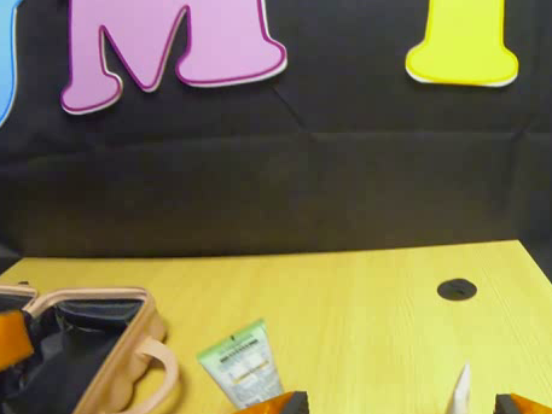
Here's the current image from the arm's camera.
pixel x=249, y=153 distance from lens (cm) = 56.5
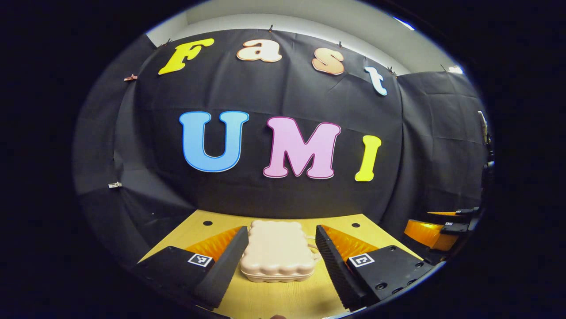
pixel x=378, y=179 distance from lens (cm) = 69.5
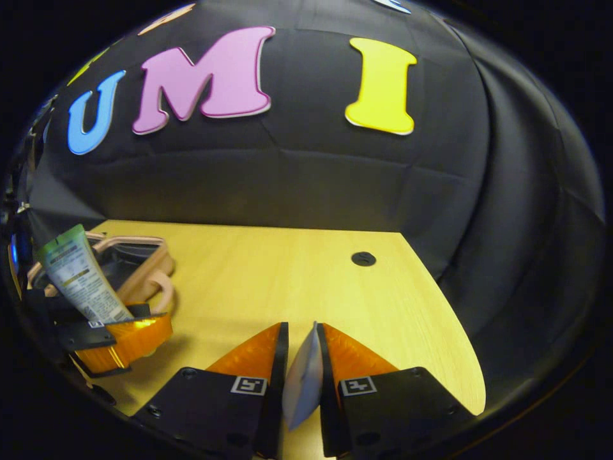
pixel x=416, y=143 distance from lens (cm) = 40.4
